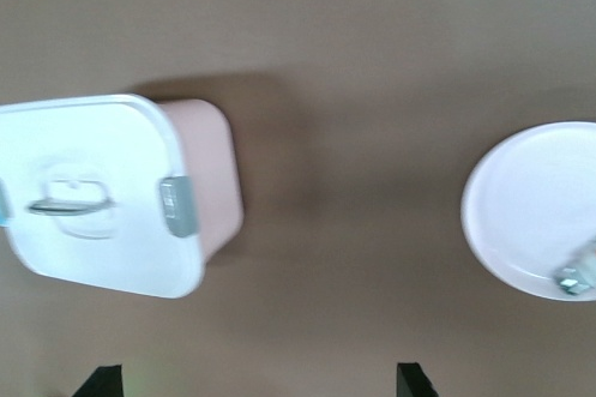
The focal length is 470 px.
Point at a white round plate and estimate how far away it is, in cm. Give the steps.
Pixel: (560, 182)
Endpoints: (566, 122), (566, 300)
Span in pixels = 300 − 122 = 178 px
Real span ≈ 18.1 cm
Distance = focal length × real span ÷ span in pixels = 470 × 18.1 ÷ 178 = 47.8 cm
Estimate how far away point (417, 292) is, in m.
0.564
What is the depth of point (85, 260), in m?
0.589
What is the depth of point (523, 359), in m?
0.531
